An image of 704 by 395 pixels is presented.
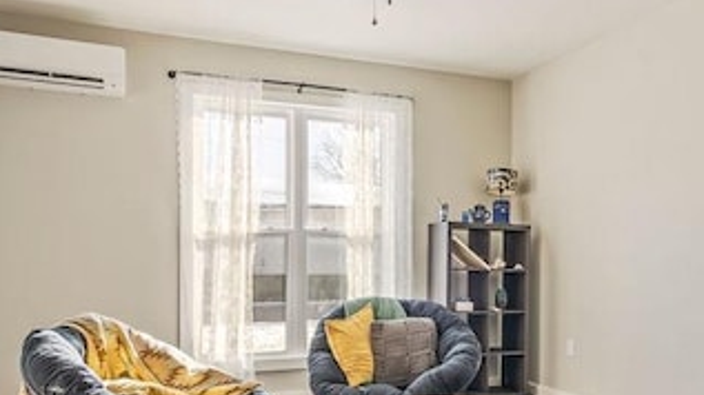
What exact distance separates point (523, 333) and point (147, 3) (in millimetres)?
3396

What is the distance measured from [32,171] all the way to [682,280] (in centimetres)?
401

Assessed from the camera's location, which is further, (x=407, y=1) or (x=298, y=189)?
(x=298, y=189)

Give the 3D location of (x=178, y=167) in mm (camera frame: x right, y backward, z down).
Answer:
(-1145, -4879, -185)

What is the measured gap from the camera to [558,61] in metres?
5.17

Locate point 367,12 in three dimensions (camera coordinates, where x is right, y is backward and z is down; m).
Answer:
(0.11, -4.38, -1.11)

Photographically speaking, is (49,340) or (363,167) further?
(363,167)

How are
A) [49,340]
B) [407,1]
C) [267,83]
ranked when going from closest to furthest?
[49,340] → [407,1] → [267,83]

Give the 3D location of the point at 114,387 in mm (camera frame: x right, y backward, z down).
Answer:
(-776, -2336, 632)

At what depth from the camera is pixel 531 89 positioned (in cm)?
551

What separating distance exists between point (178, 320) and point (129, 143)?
1213 millimetres

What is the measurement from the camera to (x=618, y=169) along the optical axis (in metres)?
4.46

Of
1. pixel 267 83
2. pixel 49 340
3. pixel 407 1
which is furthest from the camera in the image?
pixel 267 83

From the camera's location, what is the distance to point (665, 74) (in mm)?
4086

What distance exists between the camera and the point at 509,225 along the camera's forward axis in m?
5.17

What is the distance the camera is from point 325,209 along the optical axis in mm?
5259

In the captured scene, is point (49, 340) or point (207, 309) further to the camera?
point (207, 309)

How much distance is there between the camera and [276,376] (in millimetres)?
4995

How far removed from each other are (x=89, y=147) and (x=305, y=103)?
58.1 inches

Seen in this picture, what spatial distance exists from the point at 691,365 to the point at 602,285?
3.04 ft

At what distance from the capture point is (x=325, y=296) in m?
5.19

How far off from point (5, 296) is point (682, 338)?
161 inches

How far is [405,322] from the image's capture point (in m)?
3.98
